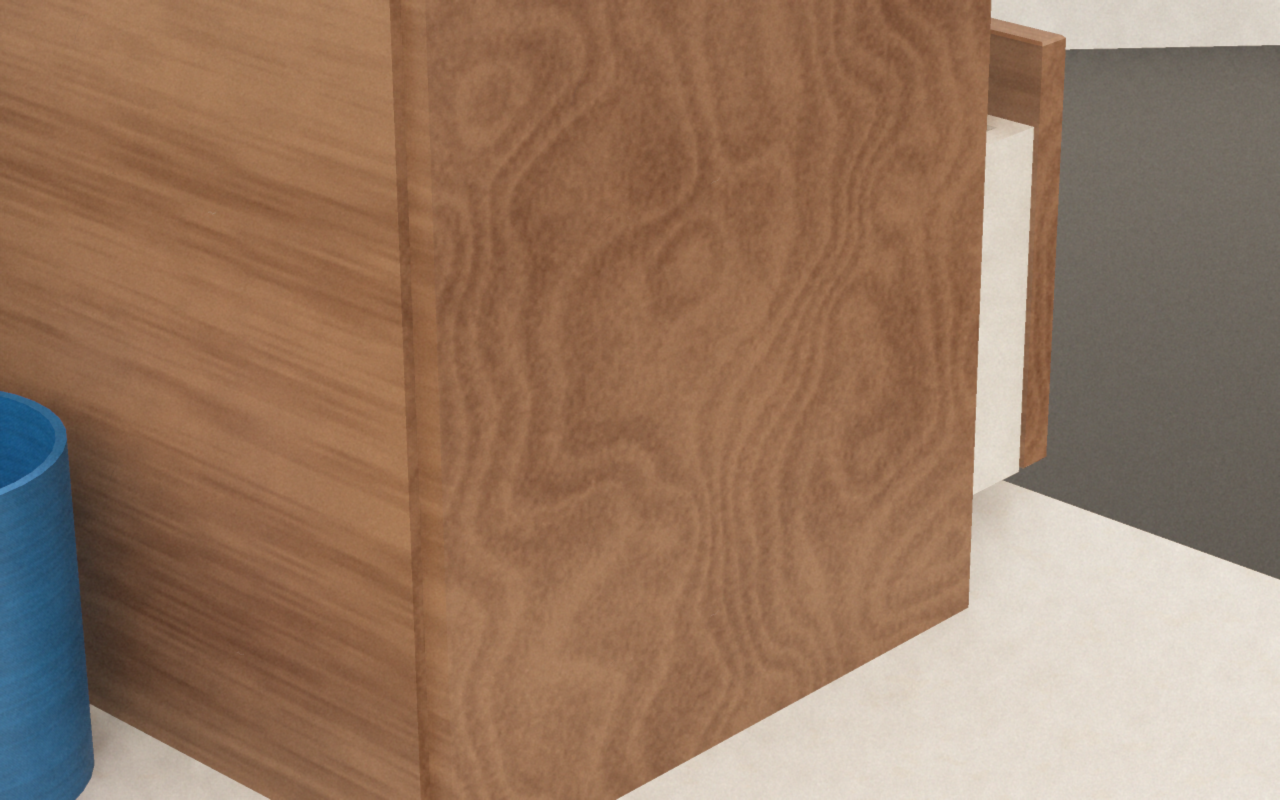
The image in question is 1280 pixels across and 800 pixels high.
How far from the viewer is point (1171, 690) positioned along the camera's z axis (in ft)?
3.093

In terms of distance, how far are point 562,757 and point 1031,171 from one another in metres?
0.258

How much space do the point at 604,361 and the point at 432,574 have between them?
2.83 inches

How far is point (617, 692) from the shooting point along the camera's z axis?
2.871 ft

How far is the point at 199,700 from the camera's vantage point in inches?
35.40

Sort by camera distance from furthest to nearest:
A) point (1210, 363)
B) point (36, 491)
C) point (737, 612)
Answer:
point (1210, 363) > point (737, 612) > point (36, 491)

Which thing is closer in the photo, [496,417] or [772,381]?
[496,417]

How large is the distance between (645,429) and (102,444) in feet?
0.512

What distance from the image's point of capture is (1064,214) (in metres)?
3.870

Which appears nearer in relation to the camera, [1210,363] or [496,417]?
[496,417]

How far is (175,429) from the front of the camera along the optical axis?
0.868m

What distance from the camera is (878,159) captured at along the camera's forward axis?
2.941ft

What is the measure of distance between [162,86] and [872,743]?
0.899ft

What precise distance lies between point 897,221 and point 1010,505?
0.178 m

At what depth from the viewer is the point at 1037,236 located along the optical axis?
1.010 meters

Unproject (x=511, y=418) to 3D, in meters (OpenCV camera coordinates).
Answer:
(-0.032, 0.005, 0.813)

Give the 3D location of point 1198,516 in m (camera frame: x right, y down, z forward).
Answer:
(0.537, 0.112, 3.100)

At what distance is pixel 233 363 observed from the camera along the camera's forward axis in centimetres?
84.0

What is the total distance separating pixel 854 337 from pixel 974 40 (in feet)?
0.299

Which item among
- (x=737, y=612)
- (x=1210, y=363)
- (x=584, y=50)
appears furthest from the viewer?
(x=1210, y=363)

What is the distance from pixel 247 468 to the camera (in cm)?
85.0

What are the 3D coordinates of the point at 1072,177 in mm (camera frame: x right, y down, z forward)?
(535, -275, 3991)
